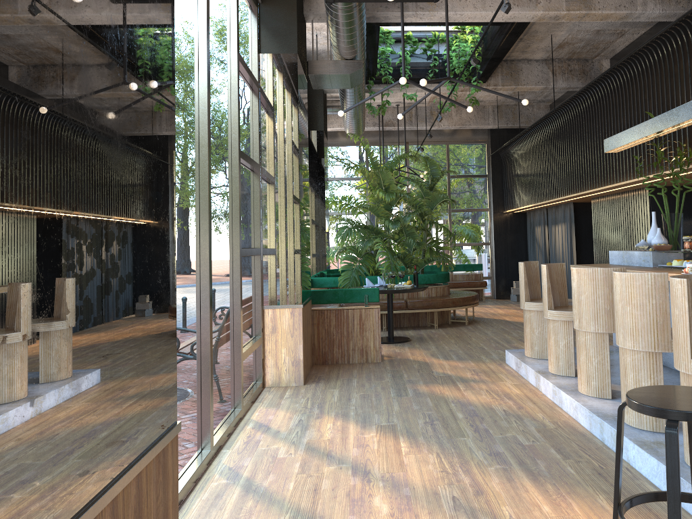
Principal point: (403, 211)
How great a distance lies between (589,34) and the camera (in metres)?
9.13

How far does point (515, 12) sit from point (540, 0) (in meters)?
0.33

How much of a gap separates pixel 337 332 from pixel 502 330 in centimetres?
316

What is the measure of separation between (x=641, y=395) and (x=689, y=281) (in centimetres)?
120

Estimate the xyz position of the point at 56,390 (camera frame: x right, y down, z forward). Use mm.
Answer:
(-687, 354, 1189)

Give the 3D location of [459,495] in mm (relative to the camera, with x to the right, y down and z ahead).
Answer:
(301, 1500, 3166)

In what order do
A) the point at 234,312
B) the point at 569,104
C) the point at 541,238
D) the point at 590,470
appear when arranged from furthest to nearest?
the point at 541,238
the point at 569,104
the point at 234,312
the point at 590,470

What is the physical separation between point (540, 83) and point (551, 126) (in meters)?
0.78

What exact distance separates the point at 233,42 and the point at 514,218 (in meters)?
10.2

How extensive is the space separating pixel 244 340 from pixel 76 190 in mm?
4141

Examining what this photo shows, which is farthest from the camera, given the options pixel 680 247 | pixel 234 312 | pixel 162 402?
pixel 680 247

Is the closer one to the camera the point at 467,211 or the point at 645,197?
the point at 645,197

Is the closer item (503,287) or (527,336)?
(527,336)

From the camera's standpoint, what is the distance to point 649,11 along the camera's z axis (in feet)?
23.1

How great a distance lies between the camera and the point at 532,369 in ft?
18.2

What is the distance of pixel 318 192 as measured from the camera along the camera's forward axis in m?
9.91

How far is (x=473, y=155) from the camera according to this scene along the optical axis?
14.4m

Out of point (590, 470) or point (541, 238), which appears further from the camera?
point (541, 238)

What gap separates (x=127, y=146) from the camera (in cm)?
158

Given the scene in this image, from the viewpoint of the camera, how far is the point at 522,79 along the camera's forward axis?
10261 mm

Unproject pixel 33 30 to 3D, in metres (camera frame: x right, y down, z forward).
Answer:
(-0.70, -0.34, 1.14)

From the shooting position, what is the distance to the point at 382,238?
32.7 ft

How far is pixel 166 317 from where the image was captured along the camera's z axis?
186 cm
